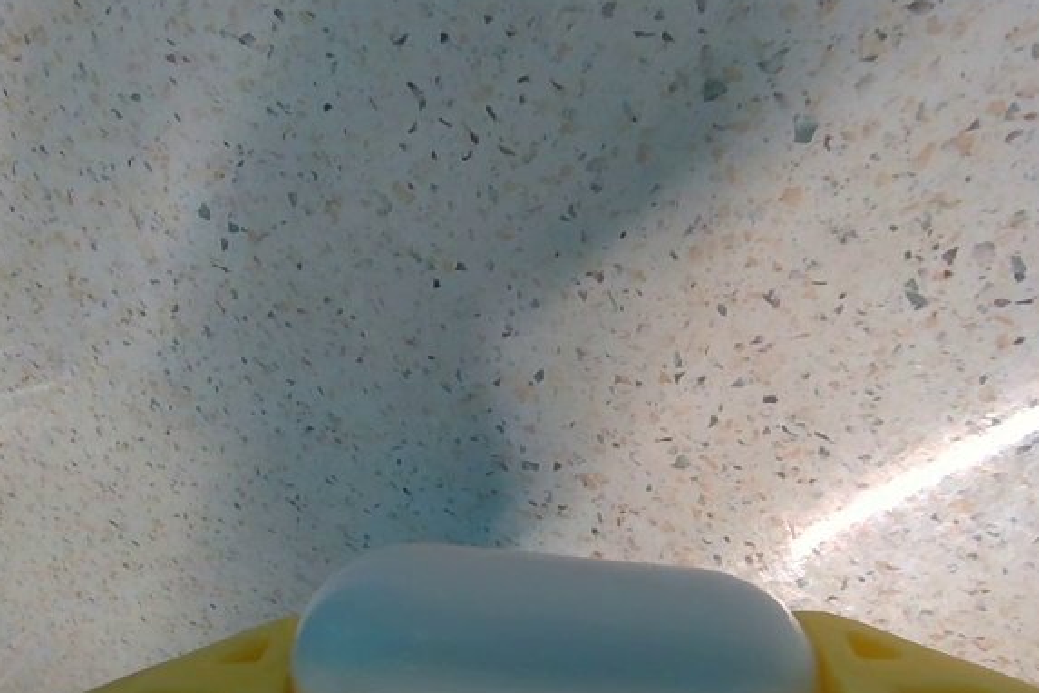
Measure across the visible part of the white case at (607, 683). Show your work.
Actual size ≈ 5.4 cm
Edge pixels: (294, 683), (818, 683)
Size in the image = 818 - 294 = 524 px
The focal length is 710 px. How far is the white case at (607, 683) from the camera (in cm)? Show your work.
Depth = focal length · actual size / size in the image = 710 · 5.4 / 524 = 7.3 cm
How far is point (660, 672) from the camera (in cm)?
7.0
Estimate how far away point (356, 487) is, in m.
0.216
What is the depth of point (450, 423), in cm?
18.8
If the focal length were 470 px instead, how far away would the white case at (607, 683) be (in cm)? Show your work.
Depth = focal length · actual size / size in the image = 470 · 5.4 / 524 = 4.8 cm
